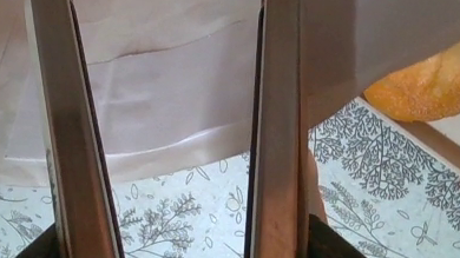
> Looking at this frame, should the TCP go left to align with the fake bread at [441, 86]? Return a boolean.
False
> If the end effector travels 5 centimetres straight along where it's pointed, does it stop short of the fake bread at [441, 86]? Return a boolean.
True
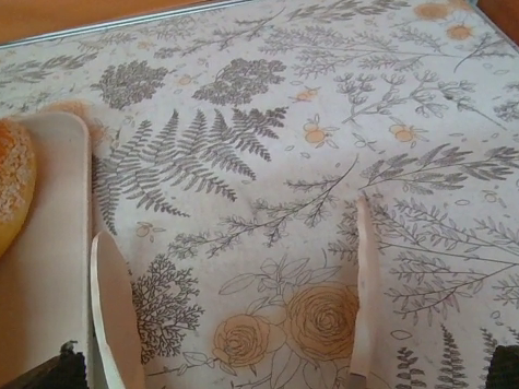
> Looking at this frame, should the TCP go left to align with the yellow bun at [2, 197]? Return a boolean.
True
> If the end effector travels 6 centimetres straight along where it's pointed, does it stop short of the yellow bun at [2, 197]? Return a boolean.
True
